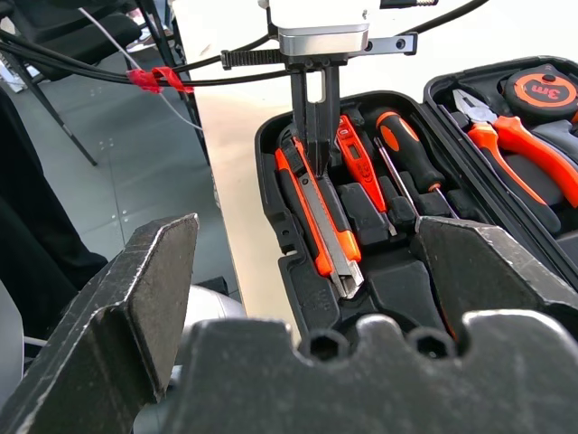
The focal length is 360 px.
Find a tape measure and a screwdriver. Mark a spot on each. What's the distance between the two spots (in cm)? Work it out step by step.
Tape measure: pixel (540, 95), depth ≈ 28.5 cm
Screwdriver: pixel (358, 162), depth ≈ 26.9 cm
Gap in the image plane ≈ 16.0 cm
Depth gap = 28.5 - 26.9 = 1.6 cm
Distance = sqrt(gap in the image plane^2 + depth gap^2) = sqrt(16.0^2 + 1.6^2) = 16.1 cm
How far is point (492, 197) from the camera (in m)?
0.235
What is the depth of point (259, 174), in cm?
26.0
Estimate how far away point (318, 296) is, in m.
0.206
